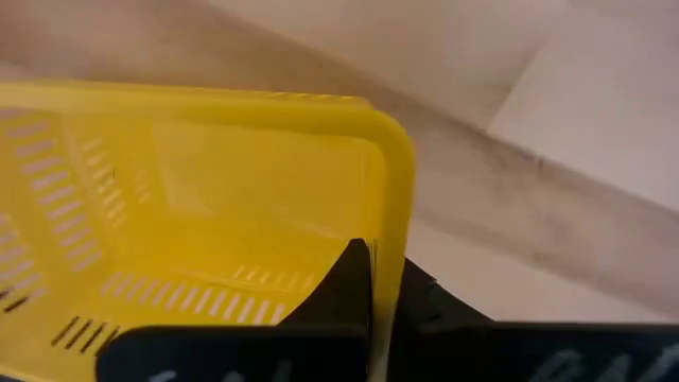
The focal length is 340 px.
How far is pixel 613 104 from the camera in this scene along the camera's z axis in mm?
116

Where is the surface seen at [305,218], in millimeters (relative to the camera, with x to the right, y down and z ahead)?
(-14, 10, 148)

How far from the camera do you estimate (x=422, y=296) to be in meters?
0.068

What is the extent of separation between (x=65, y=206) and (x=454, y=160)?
0.158 meters

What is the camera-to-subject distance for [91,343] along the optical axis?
0.133 metres

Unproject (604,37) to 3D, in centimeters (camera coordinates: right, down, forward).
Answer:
(8.4, -4.9, 10.7)

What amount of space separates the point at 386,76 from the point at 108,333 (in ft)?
0.478

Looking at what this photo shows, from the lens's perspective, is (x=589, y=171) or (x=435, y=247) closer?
(x=589, y=171)

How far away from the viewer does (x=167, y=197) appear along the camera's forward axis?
0.154 m

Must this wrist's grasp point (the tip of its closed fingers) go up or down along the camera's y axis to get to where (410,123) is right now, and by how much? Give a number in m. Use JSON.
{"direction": "up", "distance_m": 0.045}

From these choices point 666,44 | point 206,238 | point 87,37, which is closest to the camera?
point 666,44

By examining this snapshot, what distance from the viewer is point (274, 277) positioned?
149 mm

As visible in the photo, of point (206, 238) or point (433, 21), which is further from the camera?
point (206, 238)

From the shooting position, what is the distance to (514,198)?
0.137 meters

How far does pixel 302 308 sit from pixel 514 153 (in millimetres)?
104

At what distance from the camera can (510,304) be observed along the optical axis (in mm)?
163

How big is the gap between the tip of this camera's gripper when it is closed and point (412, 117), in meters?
0.053

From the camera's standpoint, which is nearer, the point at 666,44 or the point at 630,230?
the point at 666,44

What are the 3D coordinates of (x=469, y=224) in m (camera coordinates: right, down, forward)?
(0.056, 0.013, 0.145)

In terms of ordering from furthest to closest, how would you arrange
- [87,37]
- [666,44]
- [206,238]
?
[206,238], [87,37], [666,44]

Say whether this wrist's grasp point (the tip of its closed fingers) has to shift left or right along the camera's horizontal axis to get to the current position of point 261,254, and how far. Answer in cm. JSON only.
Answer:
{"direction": "left", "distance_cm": 4.4}

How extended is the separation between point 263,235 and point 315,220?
27mm

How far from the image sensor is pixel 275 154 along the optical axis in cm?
13.7

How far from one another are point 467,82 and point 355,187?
0.056m

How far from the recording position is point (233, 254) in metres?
0.155

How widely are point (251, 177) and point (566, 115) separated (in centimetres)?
12.0

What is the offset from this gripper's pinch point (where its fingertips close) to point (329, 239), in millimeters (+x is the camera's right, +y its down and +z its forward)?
(-14, 2, 42)
